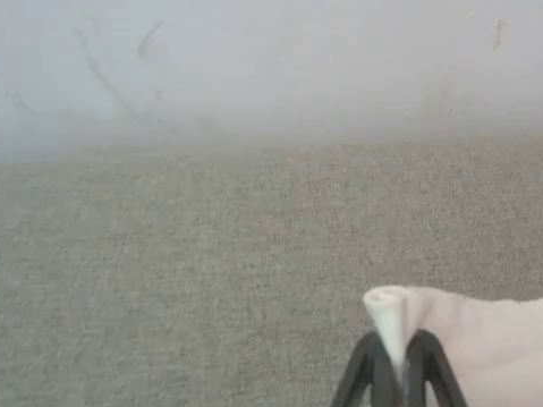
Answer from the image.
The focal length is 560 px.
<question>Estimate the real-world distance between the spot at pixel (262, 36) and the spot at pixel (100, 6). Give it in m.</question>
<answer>0.094 m</answer>
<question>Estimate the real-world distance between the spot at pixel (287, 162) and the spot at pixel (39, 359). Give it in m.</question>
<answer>0.151 m</answer>
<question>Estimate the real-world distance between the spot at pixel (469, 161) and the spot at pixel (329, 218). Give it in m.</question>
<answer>0.090 m</answer>
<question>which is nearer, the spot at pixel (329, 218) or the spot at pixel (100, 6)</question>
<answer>The spot at pixel (329, 218)</answer>
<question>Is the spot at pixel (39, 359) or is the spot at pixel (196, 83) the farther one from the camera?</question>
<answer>The spot at pixel (196, 83)</answer>
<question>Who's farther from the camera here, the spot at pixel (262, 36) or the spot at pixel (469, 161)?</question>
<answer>The spot at pixel (262, 36)</answer>
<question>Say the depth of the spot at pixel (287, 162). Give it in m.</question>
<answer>0.316 m</answer>
